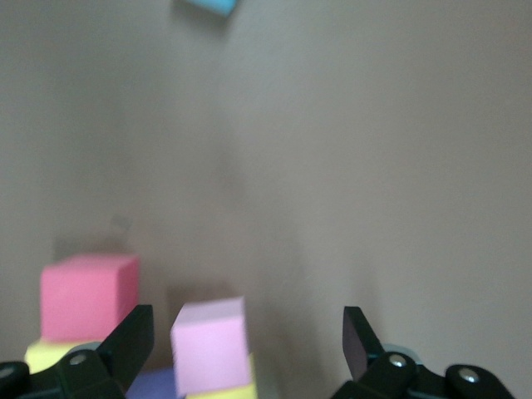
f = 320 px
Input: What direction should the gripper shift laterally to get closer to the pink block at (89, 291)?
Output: left
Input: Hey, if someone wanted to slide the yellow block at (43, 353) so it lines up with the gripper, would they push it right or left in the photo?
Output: right
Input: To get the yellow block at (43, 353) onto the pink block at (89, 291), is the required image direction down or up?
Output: up
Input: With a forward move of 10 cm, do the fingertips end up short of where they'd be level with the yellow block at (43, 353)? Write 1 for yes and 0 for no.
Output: 0
